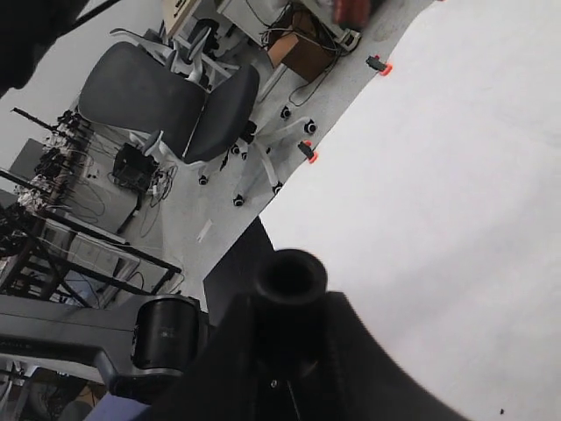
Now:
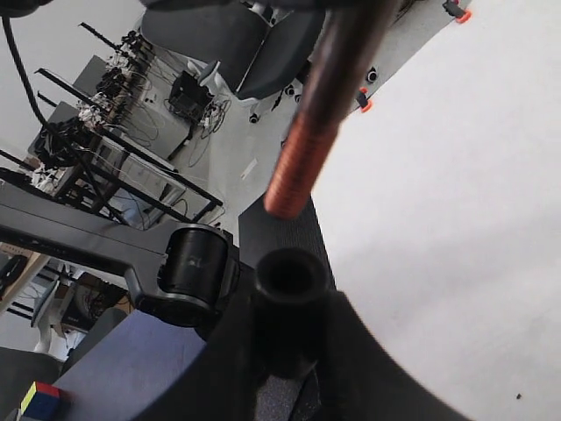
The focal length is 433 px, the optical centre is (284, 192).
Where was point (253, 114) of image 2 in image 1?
[202, 176]
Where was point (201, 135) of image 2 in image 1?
[150, 204]
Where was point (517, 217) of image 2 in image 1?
[466, 240]
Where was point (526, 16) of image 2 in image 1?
[440, 62]
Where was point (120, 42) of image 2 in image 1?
[56, 123]
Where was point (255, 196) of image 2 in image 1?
[216, 258]
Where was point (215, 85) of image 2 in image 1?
[160, 153]
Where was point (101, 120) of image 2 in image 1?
[42, 203]
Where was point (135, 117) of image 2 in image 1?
[78, 195]
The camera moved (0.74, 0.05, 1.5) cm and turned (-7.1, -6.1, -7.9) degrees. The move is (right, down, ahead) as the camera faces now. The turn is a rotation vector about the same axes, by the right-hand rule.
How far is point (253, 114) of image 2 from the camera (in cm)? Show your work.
Match in image 1: (202, 176)
Lens distortion: small
Without the rotation = (202, 176) rotated by (7.1, 6.1, 7.9) degrees = (255, 114)
Disparity in x = 255 - 253 = 2 px, too small to triangulate
Depth by eye ~ 318.1 cm
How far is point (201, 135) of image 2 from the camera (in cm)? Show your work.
Match in image 1: (150, 204)
Lens distortion: small
Without the rotation = (150, 204) rotated by (7.1, 6.1, 7.9) degrees = (202, 136)
Disparity in x = 202 - 201 = 1 px, too small to triangulate
Depth by eye ~ 395.7 cm
